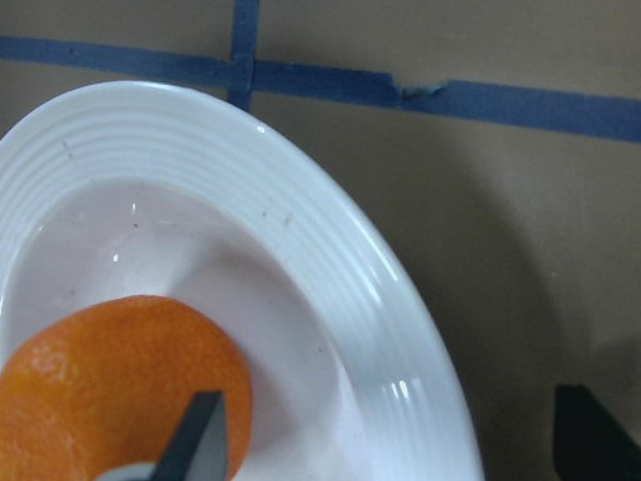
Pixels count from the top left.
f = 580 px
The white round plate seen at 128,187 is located one hundred three millimetres from the end effector's fingertips.
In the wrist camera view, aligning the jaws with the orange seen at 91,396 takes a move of seventy-five millimetres to the left and nine millimetres up.
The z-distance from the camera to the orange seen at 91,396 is one hundred forty-six millimetres.
